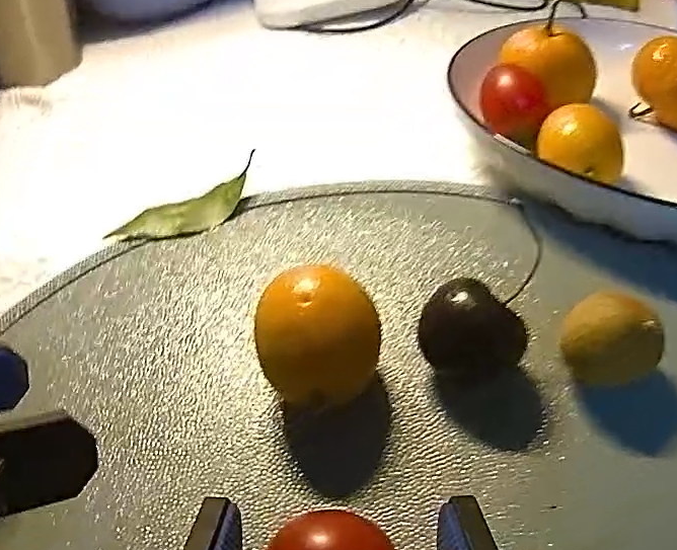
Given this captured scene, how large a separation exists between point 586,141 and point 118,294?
16.9cm

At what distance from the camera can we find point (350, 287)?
153mm

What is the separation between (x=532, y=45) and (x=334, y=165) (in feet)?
0.33

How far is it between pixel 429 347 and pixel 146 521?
8.4 cm

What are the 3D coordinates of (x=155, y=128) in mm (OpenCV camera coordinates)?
(-91, -75, 299)

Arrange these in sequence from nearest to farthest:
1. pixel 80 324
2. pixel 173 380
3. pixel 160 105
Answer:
pixel 173 380
pixel 80 324
pixel 160 105

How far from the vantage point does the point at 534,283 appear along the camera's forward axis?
19.0cm

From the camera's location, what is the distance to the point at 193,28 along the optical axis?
0.41 metres

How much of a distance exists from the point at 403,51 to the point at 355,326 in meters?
0.24

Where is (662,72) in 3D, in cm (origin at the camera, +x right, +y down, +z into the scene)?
(13.5, -8.9, 22.9)

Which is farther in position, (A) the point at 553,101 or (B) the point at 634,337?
(A) the point at 553,101

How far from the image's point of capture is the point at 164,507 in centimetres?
14.5

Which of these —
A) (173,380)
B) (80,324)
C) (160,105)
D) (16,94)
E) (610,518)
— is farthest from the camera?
(16,94)

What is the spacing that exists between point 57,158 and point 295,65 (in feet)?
0.46

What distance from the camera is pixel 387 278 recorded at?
0.20 meters

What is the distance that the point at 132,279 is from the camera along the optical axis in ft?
0.69

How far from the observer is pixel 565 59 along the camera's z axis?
0.24 meters

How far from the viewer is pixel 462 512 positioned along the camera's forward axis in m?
0.11

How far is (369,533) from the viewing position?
0.11m

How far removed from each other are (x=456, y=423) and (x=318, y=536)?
0.06 m

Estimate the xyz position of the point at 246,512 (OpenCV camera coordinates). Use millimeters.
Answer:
(-22, 57, 142)

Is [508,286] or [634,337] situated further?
[508,286]

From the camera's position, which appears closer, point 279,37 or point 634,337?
point 634,337
